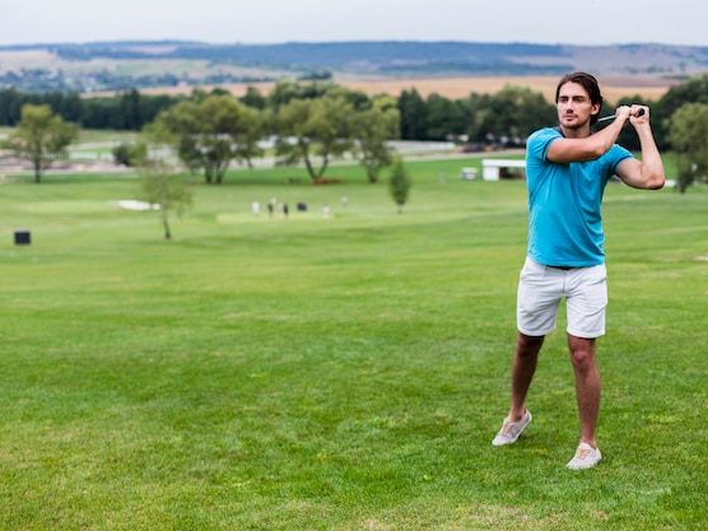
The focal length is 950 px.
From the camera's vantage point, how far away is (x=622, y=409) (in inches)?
322

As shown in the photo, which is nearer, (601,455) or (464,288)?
(601,455)

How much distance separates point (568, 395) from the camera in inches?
349

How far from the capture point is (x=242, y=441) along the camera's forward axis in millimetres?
7889

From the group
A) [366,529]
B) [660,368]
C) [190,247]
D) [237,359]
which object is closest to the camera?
[366,529]

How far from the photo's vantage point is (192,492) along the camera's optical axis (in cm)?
666

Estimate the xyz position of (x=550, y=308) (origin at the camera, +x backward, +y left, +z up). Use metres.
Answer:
(-7.06, -1.46, -0.32)

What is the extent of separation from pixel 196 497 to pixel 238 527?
732 millimetres

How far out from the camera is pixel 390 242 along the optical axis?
138 ft

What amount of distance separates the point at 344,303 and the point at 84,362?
636cm

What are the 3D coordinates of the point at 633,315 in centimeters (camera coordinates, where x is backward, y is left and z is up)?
(-1332, -391, -69)

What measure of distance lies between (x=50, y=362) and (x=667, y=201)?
41.2 meters

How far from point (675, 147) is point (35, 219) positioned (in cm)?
4705

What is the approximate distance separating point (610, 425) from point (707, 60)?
16.3 m

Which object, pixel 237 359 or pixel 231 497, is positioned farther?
pixel 237 359

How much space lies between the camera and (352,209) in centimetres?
7813

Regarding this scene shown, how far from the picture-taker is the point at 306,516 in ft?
19.9

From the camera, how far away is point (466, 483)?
654cm

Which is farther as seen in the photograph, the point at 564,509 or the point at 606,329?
the point at 606,329

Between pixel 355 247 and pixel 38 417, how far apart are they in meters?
31.4

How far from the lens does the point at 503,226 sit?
44856 millimetres

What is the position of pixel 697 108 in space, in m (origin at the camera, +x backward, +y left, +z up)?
(-63.06, -22.73, 10.37)

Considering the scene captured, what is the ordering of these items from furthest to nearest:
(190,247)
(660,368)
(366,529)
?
(190,247)
(660,368)
(366,529)
